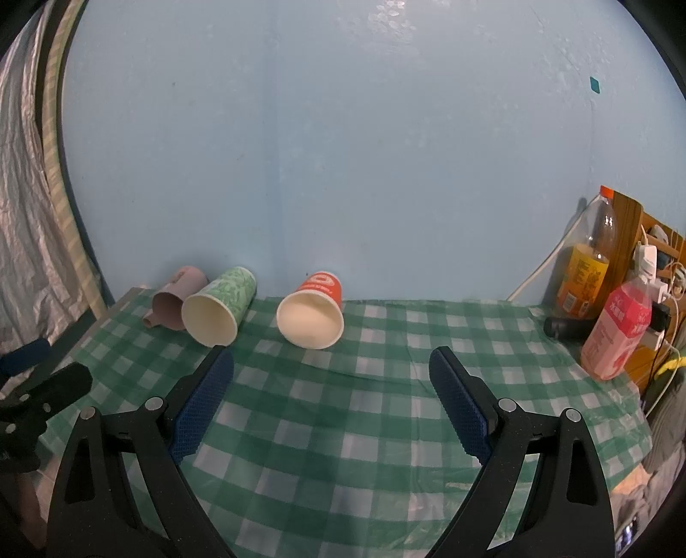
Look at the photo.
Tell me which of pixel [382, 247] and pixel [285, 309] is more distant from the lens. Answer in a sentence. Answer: Pixel [382, 247] lies farther out.
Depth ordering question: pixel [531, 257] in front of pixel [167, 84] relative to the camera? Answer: No
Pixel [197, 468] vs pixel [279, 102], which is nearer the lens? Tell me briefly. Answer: Going with pixel [197, 468].
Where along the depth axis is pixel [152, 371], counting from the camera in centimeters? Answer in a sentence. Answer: Pixel [152, 371] sits about 28.7 centimetres away.
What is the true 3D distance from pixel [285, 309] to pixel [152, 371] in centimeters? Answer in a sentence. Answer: It comes to 21.3 centimetres.
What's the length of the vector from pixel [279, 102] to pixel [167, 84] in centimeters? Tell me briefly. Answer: approx 21.3 centimetres
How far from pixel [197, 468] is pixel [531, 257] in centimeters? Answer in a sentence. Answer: They're about 56.6 centimetres apart.
